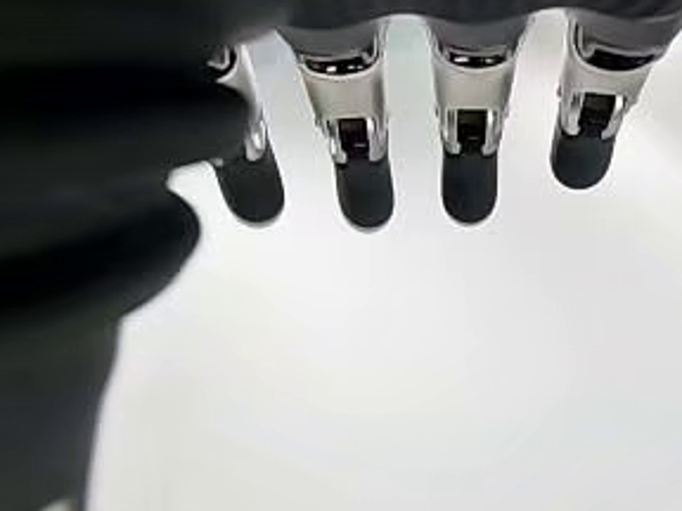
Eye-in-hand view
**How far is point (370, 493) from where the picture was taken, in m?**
It's roughly 0.912 m from the lens.

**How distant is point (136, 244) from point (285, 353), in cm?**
Just about 96.7 cm.

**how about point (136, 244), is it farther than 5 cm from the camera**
Yes

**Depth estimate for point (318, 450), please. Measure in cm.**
The camera is 94.1 cm from point (318, 450).

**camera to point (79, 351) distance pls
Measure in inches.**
Looks like 2.7 in.

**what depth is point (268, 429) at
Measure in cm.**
I'd say 95.3 cm.

